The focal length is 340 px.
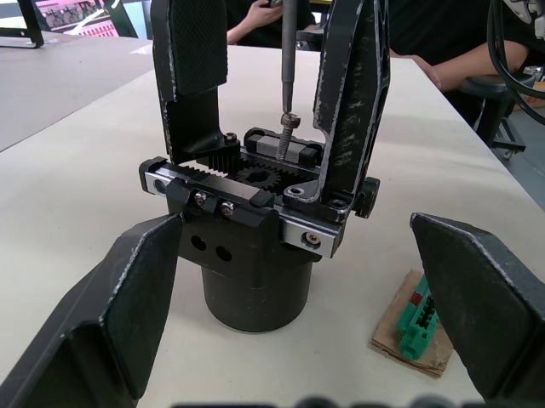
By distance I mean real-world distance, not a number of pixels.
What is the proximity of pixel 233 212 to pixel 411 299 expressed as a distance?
0.094 meters

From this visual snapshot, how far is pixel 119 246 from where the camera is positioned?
72mm

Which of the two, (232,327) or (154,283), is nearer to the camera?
(154,283)

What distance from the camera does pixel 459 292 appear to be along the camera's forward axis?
3.00 inches

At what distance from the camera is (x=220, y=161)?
12.8cm

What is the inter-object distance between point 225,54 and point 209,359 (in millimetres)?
111

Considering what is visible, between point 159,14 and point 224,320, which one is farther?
point 224,320

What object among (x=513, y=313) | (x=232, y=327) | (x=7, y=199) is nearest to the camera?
(x=513, y=313)

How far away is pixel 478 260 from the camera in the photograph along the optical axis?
71mm

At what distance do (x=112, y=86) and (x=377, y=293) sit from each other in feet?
1.283

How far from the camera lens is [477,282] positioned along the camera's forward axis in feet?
0.231

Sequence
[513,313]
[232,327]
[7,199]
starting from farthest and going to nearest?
[7,199] → [232,327] → [513,313]

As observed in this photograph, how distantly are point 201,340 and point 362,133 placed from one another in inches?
3.79

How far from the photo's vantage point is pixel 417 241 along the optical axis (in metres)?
0.096

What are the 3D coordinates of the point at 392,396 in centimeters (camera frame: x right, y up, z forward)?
(4.1, -6.8, 11.3)

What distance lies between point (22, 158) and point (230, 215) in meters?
0.234

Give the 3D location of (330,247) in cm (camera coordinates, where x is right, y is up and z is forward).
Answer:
(1.7, -1.4, 9.5)

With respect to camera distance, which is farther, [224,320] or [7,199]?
[7,199]

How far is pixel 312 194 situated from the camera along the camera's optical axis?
0.331 feet

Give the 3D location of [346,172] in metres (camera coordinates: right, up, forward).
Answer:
(0.021, 0.008, 0.093)

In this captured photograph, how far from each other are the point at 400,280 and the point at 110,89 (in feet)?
1.256

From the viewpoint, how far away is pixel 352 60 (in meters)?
0.080

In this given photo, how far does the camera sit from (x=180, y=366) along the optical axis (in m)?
0.117
